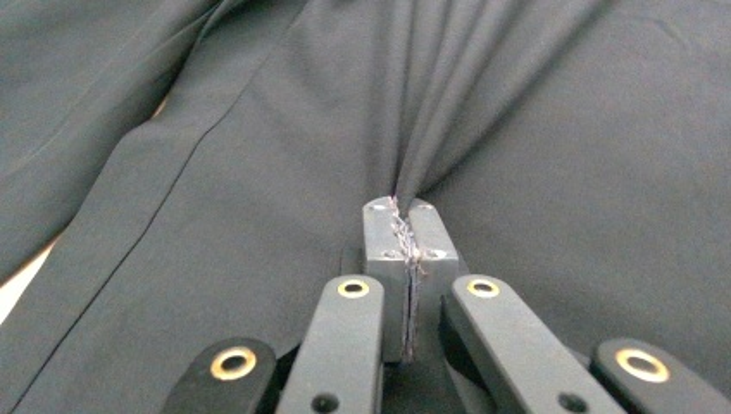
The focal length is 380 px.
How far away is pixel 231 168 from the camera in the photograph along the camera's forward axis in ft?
0.61

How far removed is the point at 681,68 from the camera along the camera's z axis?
0.533ft

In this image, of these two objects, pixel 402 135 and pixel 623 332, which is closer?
pixel 623 332

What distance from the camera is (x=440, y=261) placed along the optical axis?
83mm

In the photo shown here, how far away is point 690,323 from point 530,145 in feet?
0.28

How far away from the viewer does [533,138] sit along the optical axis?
16.0cm

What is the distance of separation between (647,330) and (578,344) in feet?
0.06

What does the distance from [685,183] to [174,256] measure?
0.678 feet

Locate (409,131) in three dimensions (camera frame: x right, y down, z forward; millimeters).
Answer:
(20, -33, 168)

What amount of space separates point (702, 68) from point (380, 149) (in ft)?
0.47

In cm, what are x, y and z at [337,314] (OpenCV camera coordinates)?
(-0.5, 2.0, 6.8)

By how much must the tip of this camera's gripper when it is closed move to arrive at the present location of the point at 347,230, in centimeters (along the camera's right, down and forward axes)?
(-1.6, 0.4, 5.1)

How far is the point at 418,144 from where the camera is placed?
15.3 cm

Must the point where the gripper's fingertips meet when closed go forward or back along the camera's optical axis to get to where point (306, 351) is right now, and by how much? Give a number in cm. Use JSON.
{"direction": "back", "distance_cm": 5.3}

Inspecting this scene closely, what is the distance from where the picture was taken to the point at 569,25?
0.17 m

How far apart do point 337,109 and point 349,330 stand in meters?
0.14

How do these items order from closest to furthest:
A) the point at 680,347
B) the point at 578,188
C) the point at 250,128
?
the point at 680,347 → the point at 578,188 → the point at 250,128

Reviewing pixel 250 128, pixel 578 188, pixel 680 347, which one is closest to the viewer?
pixel 680 347

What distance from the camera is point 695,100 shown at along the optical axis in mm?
153

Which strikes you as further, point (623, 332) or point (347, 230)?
point (347, 230)

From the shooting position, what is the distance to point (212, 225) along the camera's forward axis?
175 millimetres

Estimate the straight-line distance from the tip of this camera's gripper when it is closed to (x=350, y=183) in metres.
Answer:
0.06

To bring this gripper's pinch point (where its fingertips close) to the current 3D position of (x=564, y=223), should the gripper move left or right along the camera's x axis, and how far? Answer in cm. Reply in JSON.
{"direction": "right", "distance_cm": 6.2}

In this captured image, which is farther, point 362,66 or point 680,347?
point 362,66

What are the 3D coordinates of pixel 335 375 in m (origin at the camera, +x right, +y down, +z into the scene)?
(-0.004, 0.025, 0.055)

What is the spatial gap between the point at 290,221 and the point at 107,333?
0.285 ft

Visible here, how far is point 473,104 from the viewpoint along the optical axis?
165mm
